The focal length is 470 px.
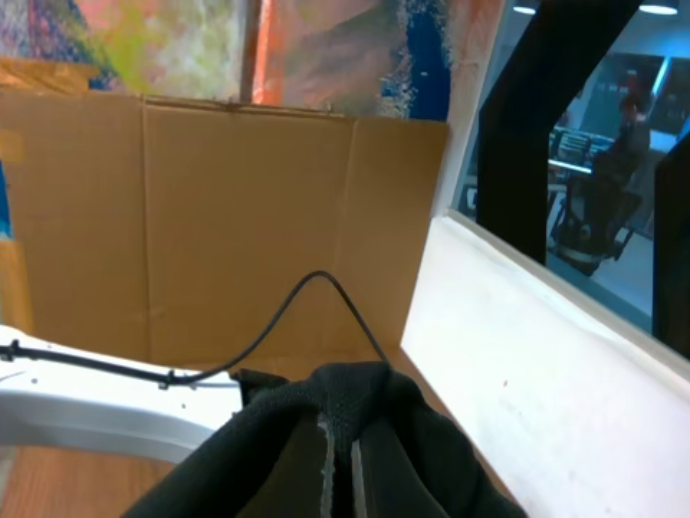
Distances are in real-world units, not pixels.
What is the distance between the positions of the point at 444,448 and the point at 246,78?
33.03 inches

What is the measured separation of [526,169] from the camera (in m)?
0.867

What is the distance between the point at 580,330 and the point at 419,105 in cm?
52.3

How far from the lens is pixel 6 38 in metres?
0.683

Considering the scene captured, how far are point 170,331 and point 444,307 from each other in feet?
1.922

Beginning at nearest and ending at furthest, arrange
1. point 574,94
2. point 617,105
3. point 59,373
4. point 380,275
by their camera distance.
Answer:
1. point 59,373
2. point 617,105
3. point 574,94
4. point 380,275

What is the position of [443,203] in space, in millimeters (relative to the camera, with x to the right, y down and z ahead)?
(221, -124, 1048)

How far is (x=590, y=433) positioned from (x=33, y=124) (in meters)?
0.973

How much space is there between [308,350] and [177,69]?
2.183ft

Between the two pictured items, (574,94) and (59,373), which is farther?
(574,94)

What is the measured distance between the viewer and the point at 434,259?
1.067 m

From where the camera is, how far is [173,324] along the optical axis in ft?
3.129

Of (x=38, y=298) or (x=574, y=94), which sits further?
(x=38, y=298)

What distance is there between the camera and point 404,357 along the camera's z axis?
3.826 feet

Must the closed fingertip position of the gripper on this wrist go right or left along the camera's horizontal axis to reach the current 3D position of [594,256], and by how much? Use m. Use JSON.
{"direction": "right", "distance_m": 0.393}

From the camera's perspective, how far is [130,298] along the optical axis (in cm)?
89.9

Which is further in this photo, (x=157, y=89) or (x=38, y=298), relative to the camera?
(x=38, y=298)

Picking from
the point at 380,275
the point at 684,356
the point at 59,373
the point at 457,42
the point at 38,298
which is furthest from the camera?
the point at 380,275

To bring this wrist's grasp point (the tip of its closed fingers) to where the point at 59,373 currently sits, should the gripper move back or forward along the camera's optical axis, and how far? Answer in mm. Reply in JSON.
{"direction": "forward", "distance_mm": 211}

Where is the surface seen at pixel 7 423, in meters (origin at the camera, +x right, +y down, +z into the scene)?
(-0.199, 0.097, 0.273)

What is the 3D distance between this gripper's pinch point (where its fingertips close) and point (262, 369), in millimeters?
998

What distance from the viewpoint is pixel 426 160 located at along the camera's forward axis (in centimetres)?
99.0

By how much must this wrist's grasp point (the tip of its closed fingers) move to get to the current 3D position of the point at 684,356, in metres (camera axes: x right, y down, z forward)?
(0.446, 0.093, 0.511)

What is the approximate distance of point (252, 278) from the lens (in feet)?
3.170

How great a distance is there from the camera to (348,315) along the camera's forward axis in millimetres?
1113

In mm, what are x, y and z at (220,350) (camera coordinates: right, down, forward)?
(-272, 200, 1021)

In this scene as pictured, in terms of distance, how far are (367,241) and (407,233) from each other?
3.90 inches
